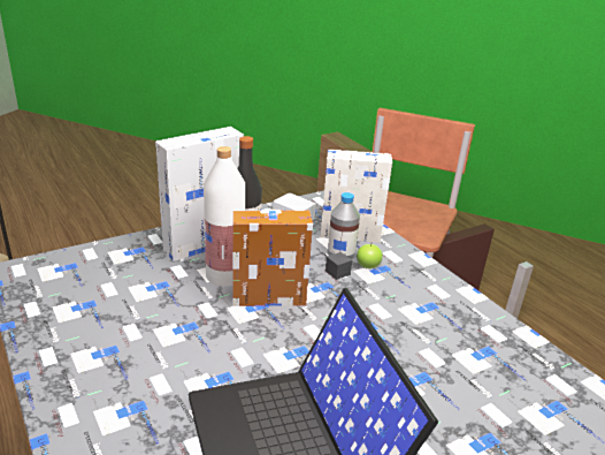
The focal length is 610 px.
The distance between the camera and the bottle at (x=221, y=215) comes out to 50 inches.
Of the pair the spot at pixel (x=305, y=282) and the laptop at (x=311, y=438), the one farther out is the spot at pixel (x=305, y=282).
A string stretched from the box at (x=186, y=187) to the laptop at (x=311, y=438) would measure 25 inches.
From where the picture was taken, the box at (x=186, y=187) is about 54 inches away.
